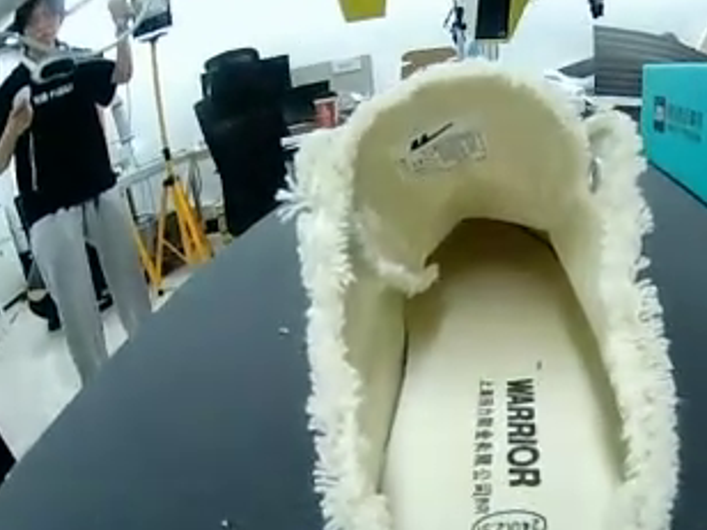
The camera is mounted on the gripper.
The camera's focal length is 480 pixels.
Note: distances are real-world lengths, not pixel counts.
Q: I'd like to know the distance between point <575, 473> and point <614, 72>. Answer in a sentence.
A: The real-world distance between point <575, 473> and point <614, 72> is approximately 279 centimetres.
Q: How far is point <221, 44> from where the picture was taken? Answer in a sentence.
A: The estimated depth of point <221, 44> from the camera is 334 centimetres.
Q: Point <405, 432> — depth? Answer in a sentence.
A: The range from the camera to point <405, 432> is 11 centimetres.
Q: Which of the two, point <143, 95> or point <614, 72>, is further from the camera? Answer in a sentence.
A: Measured from the camera, the farther of point <143, 95> and point <614, 72> is point <143, 95>.
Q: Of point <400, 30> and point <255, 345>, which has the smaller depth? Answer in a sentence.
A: Comparing point <400, 30> with point <255, 345>, the nearer to the camera is point <255, 345>.
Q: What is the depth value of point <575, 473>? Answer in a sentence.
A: Point <575, 473> appears at a camera distance of 8 centimetres.
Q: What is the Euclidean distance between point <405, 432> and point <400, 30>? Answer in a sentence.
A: The segment joining point <405, 432> and point <400, 30> has a length of 329 centimetres.
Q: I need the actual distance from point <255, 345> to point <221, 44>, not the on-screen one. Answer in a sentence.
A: In the real scene, point <255, 345> and point <221, 44> are separated by 368 centimetres, point to point.
